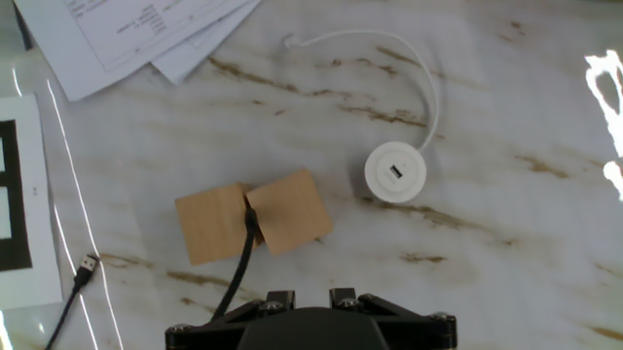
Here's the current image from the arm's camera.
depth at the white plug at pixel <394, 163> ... 42 cm.
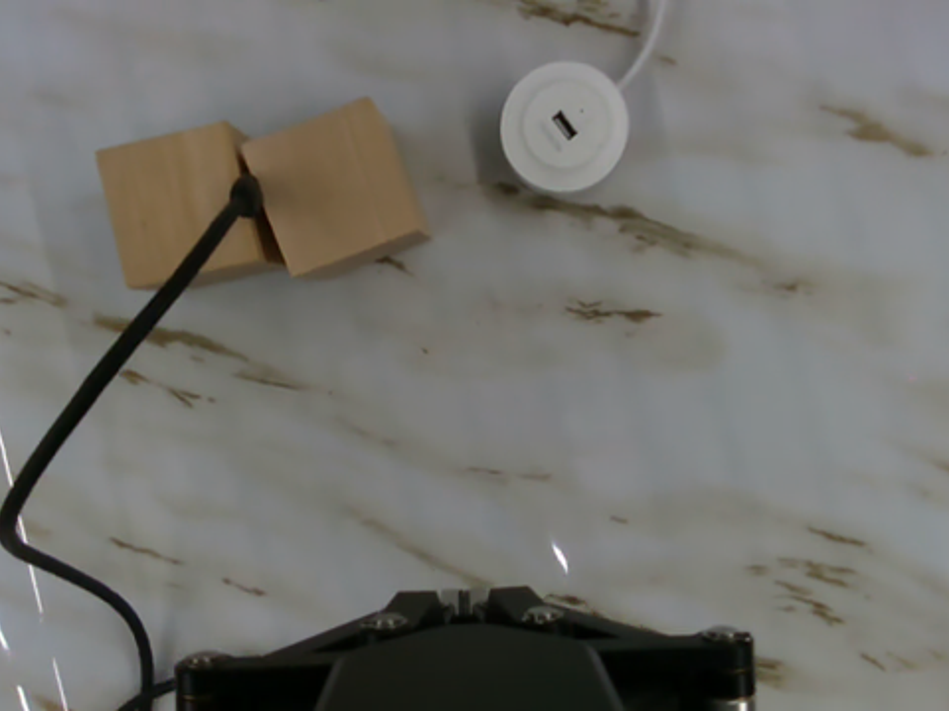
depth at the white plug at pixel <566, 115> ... 41 cm.
